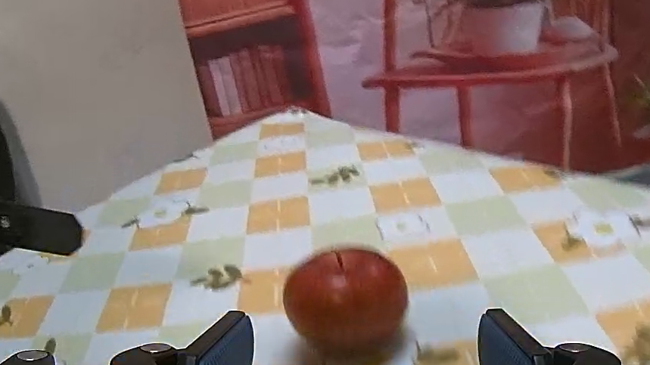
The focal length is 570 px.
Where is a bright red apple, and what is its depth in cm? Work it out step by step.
Location: (346, 295)
Edge pixels: (283, 301), (407, 301)
Apparent size = 407 - 283 = 124 px
True size ≈ 6.9 cm
Distance = focal length · true size / apparent size = 570 · 6.9 / 124 = 31.7 cm
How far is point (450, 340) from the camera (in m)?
0.326
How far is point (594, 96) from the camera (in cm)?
97.5
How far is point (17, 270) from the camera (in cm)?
46.5
